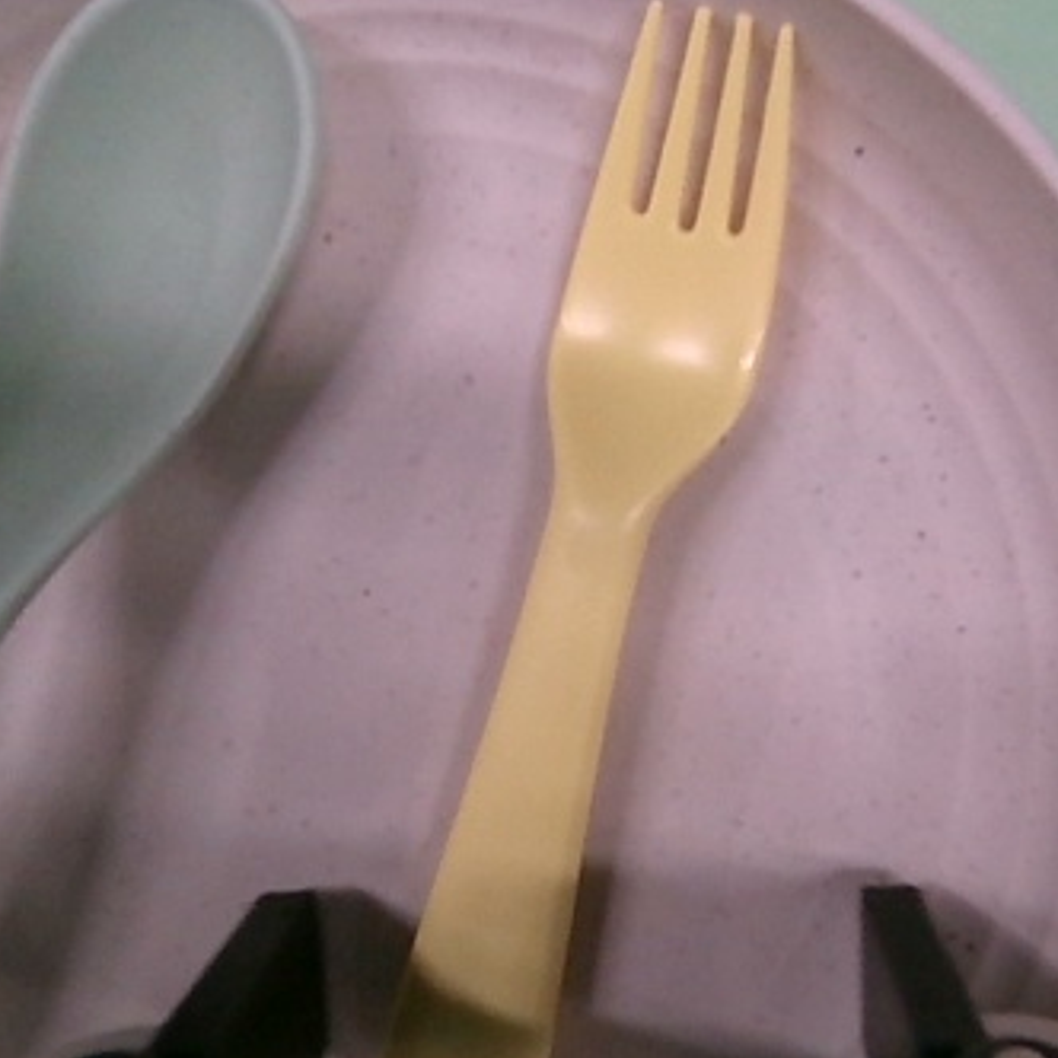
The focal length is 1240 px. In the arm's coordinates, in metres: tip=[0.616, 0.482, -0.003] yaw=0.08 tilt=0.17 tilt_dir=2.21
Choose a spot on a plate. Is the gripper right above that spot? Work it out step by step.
Plate: at (983, 546)
Spot straight below the gripper: (589, 935)
Gap right in the image ≈ 0.050 m
Gap up in the image ≈ 0.052 m
Image right, in the arm's axes = (cos(yaw), sin(yaw)) = (cos(0.08), sin(0.08)) = (0.997, 0.080)
Image up, in the arm's axes = (-sin(yaw), cos(yaw)) = (-0.080, 0.997)
Move = gap right × image right + gap up × image up = 0.050 × (0.997, 0.080) + 0.052 × (-0.080, 0.997) = (0.046, 0.056) m
Goal = tip + move = (0.616, 0.482) + (0.046, 0.056) = (0.662, 0.538) m
Length of the move = √(0.046² + 0.056²) = 0.072 m
Lined up (within 0.02 m)? 0.072 ≥ 0.02, so no
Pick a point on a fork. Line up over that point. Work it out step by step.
Fork: at (600, 578)
Spot straight below the gripper: (589, 935)
Gap right in the image ≈ 0.005 m
Gap up in the image ≈ 0.049 m
Image right, in the arm's axes = (cos(yaw), sin(yaw)) = (cos(0.08), sin(0.08)) = (0.997, 0.080)
Image up, in the arm's axes = (-sin(yaw), cos(yaw)) = (-0.080, 0.997)
Move = gap right × image right + gap up × image up = 0.005 × (0.997, 0.080) + 0.049 × (-0.080, 0.997) = (0.001, 0.049) m
Goal = tip + move = (0.616, 0.482) + (0.001, 0.049) = (0.617, 0.531) m
Length of the move = √(0.001² + 0.049²) = 0.049 m
Lined up already (within 0.02 m)? 0.049 ≥ 0.02, so no
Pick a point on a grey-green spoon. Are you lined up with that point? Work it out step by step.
Grey-green spoon: at (27, 450)
Spot straight below the gripper: (589, 935)
Gap right in the image ≈ -0.060 m
Gap up in the image ≈ 0.064 m
Image right, in the arm's axes = (cos(yaw), sin(yaw)) = (cos(0.08), sin(0.08)) = (0.997, 0.080)
Image up, in the arm's axes = (-sin(yaw), cos(yaw)) = (-0.080, 0.997)
Move = gap right × image right + gap up × image up = -0.060 × (0.997, 0.080) + 0.064 × (-0.080, 0.997) = (-0.065, 0.059) m
Goal = tip + move = (0.616, 0.482) + (-0.065, 0.059) = (0.551, 0.541) m
Length of the move = √((-0.065)² + 0.059²) = 0.088 m
Lined up (within 0.02 m)? 0.088 ≥ 0.02, so no
